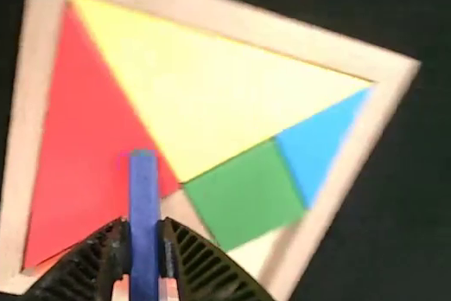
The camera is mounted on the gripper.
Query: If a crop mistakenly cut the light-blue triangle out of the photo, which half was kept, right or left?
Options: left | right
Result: left
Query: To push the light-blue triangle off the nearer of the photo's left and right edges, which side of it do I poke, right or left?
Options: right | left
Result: left
